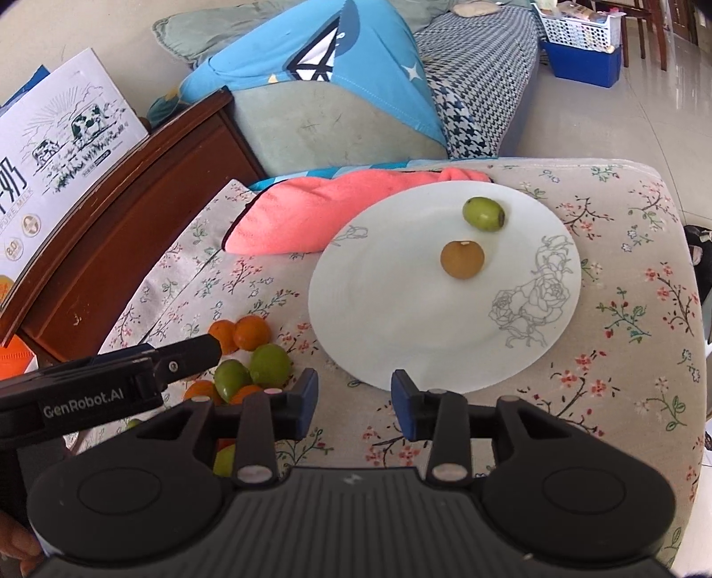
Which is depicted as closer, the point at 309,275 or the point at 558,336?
the point at 558,336

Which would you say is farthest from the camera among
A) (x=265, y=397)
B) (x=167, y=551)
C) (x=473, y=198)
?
(x=473, y=198)

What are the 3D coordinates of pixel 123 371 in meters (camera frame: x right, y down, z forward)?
(-0.096, 0.031, 0.114)

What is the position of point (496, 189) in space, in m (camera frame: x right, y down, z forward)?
(0.128, -0.097, 0.261)

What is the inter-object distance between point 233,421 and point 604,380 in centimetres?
19.2

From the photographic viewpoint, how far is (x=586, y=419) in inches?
5.53

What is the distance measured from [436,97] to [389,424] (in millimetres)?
396

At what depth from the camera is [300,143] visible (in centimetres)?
46.0

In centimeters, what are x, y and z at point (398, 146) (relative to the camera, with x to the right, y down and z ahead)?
(6.0, -19.5, 38.6)

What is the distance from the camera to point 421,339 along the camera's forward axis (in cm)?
21.2

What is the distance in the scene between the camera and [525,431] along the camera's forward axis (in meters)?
0.067

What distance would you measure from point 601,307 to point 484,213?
0.368ft

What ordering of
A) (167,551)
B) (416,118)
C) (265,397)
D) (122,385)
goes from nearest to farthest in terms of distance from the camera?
(167,551) < (265,397) < (122,385) < (416,118)

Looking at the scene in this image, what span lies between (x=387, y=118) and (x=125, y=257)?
38.6 cm

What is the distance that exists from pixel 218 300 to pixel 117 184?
0.217 meters

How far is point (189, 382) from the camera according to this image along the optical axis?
0.279 m

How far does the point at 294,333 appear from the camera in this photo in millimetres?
262

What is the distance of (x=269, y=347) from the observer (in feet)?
0.762

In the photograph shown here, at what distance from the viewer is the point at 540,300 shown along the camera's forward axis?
187mm

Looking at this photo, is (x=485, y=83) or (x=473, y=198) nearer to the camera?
(x=473, y=198)

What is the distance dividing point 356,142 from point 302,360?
0.311 metres

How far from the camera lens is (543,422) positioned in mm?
71
